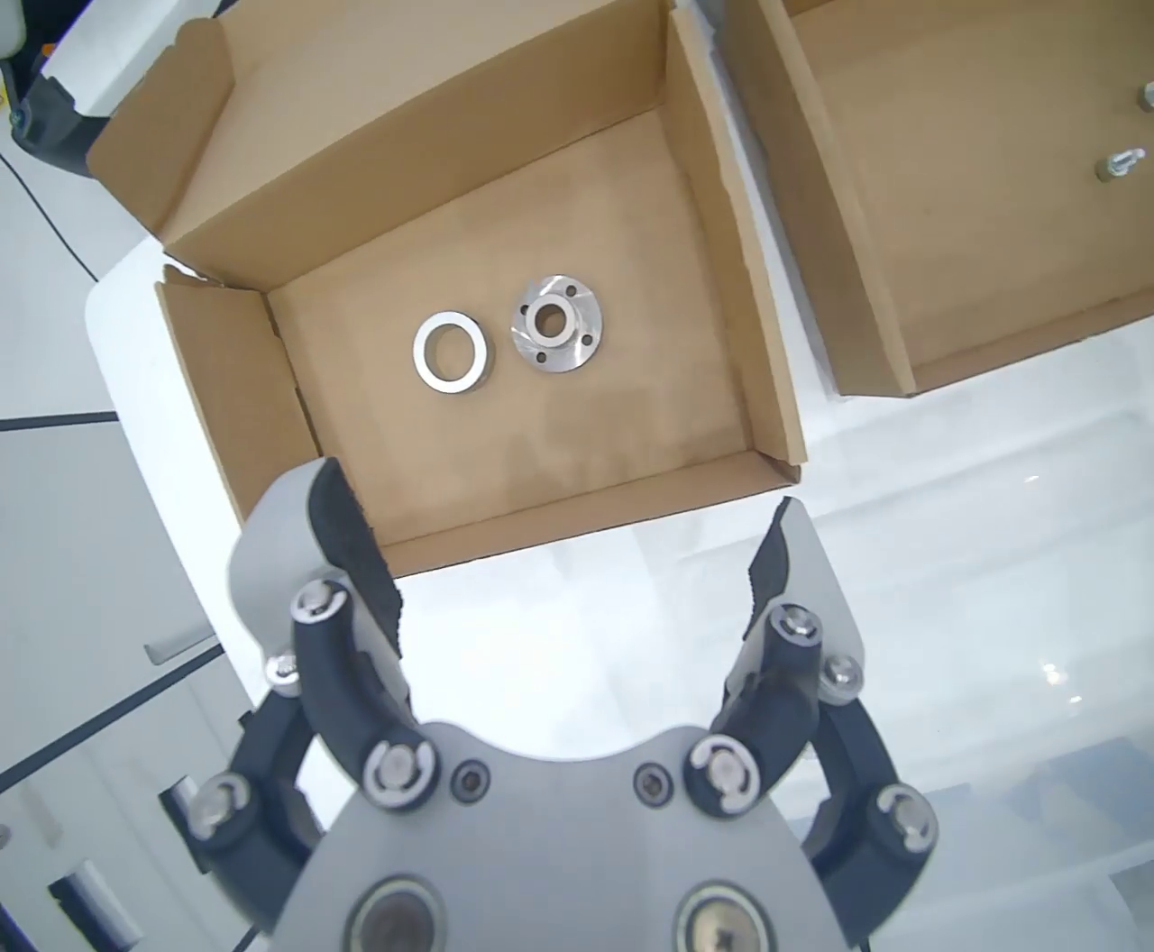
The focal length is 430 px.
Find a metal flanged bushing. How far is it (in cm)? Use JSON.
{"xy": [559, 298], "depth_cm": 24.0}
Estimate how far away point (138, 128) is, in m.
0.24
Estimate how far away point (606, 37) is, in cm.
19.1
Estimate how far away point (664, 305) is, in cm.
25.1
